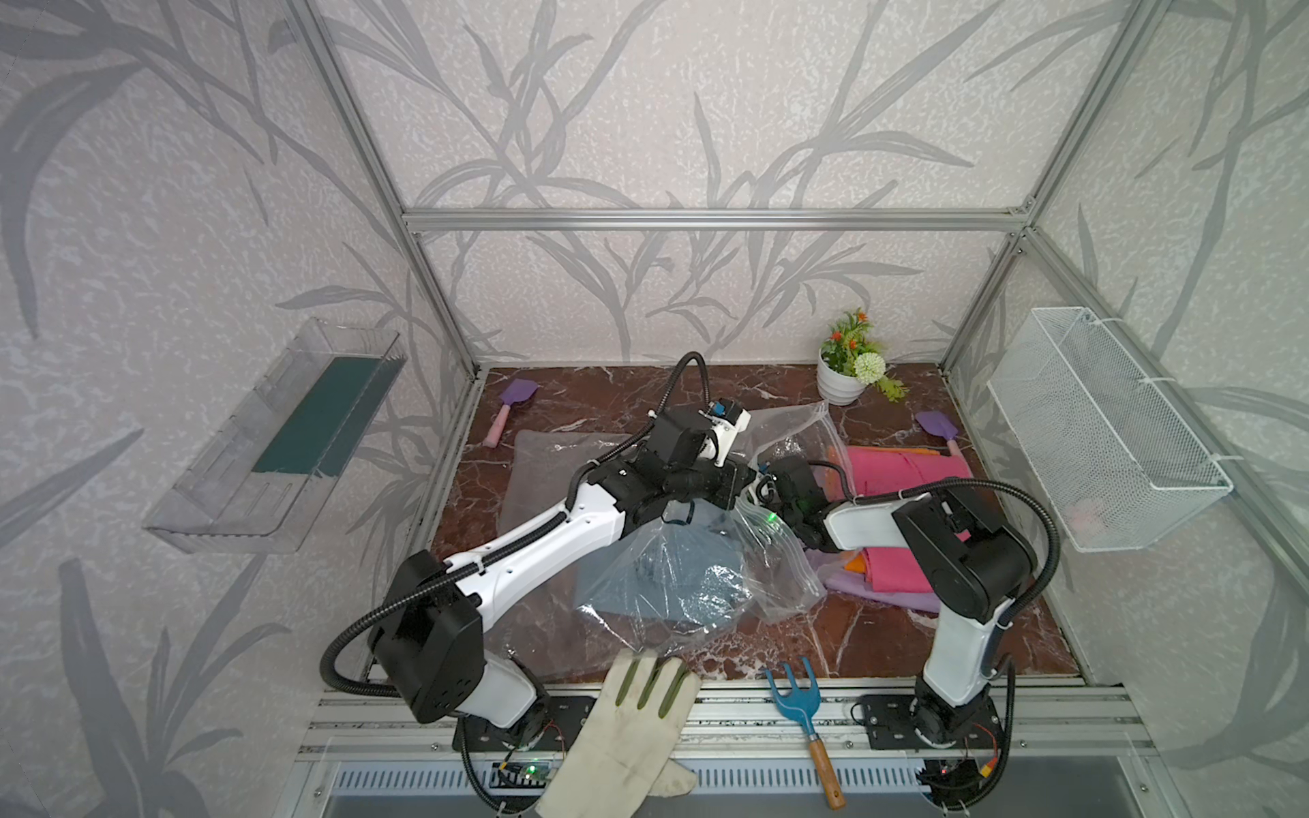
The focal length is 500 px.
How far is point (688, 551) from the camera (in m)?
0.793
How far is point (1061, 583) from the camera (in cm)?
91.3
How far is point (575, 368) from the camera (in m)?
1.243
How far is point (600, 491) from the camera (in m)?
0.562
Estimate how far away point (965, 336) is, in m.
1.174
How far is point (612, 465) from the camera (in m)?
0.598
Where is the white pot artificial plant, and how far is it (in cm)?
(850, 358), 103.0 cm
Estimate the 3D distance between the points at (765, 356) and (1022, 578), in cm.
81.7
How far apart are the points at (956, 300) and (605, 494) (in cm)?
97.3
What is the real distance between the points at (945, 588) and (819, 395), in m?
0.685
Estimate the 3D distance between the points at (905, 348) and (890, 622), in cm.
67.9
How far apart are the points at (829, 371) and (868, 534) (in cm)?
49.6
